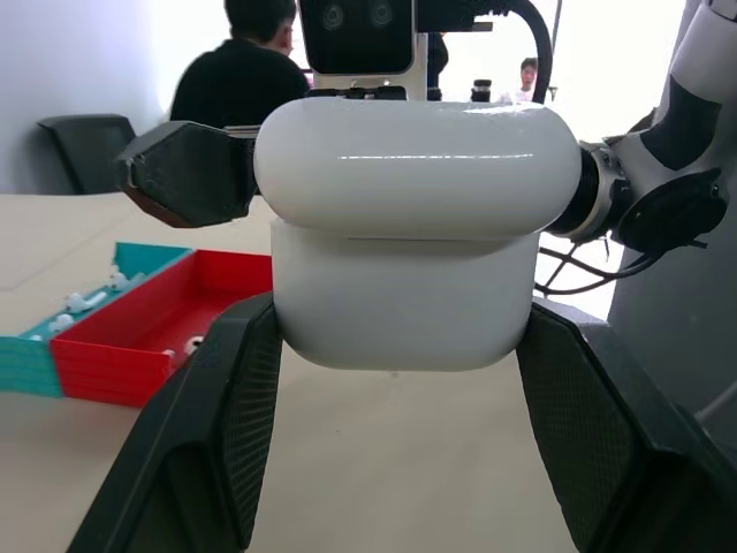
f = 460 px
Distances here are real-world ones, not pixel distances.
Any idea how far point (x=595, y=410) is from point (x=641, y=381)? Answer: 7 millimetres.
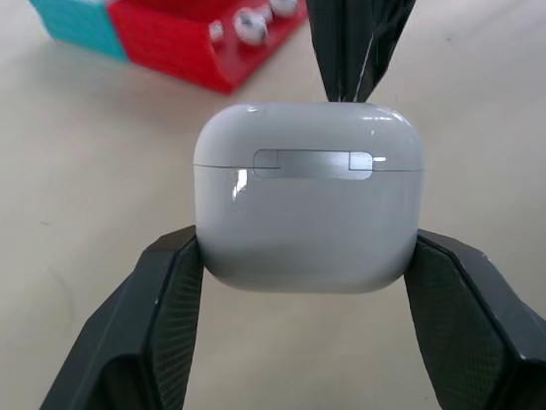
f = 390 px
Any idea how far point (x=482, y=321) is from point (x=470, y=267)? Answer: 13 millimetres.
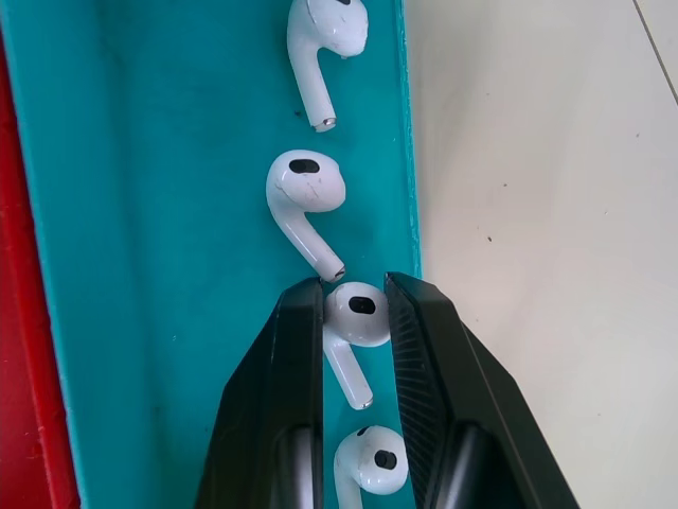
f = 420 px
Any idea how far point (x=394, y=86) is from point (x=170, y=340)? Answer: 95 millimetres.
